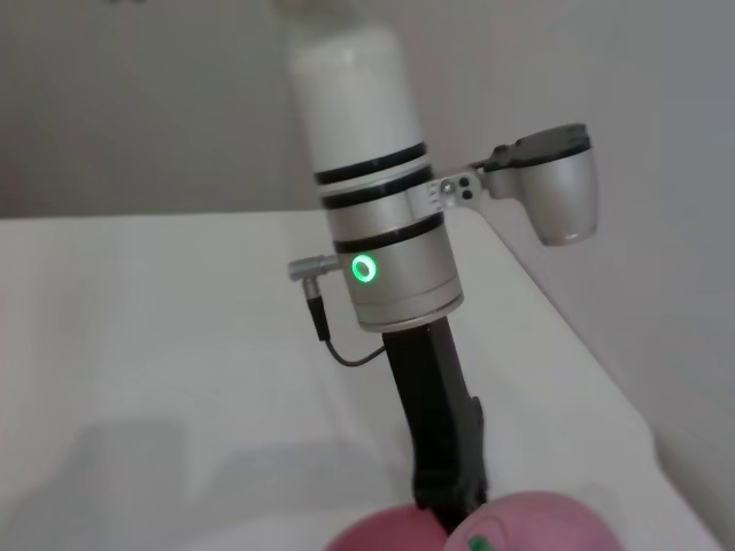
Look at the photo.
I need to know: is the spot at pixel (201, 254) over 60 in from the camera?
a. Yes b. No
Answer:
b.
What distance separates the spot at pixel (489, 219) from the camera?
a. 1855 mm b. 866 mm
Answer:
b.
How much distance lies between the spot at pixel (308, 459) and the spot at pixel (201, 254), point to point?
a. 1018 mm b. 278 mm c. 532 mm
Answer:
b.
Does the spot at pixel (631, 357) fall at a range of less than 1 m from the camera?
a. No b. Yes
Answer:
b.
